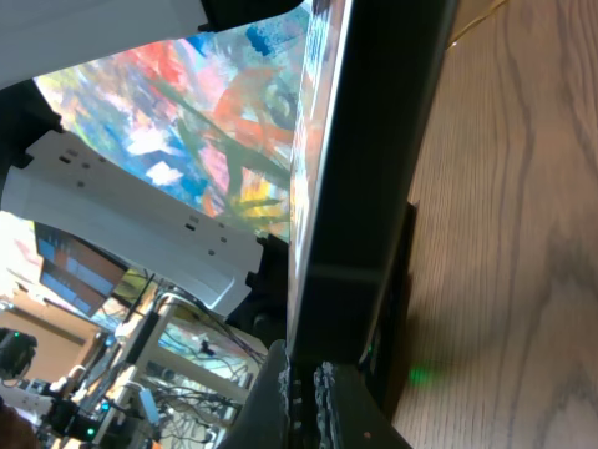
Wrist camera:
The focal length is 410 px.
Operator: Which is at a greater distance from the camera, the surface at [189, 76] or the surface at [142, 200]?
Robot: surface at [189, 76]
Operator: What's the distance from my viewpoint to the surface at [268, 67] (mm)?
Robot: 880
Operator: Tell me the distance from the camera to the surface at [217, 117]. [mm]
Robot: 1048
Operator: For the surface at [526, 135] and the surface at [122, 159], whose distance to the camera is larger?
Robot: surface at [122, 159]
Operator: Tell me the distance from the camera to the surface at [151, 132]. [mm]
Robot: 1175
